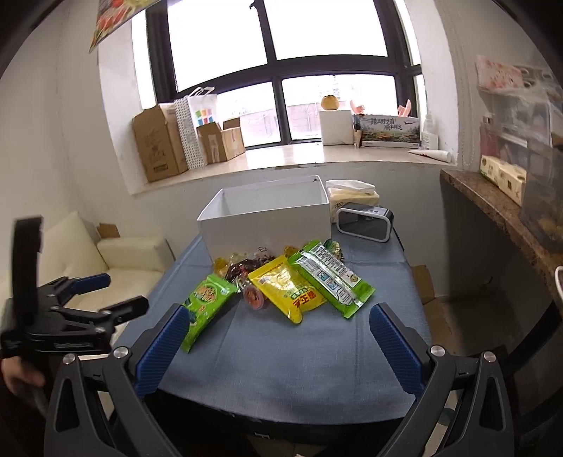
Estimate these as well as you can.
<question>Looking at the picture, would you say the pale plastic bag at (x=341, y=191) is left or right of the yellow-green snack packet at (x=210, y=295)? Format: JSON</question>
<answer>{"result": "right"}</answer>
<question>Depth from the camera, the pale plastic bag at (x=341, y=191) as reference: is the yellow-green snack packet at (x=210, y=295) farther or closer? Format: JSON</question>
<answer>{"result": "closer"}</answer>
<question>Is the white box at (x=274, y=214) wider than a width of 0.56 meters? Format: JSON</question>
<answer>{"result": false}</answer>
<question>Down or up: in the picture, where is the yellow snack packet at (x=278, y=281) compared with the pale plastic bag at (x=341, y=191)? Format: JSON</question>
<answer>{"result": "down"}</answer>
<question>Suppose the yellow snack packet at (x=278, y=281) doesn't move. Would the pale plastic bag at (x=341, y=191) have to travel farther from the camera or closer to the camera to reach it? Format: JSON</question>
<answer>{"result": "closer"}</answer>
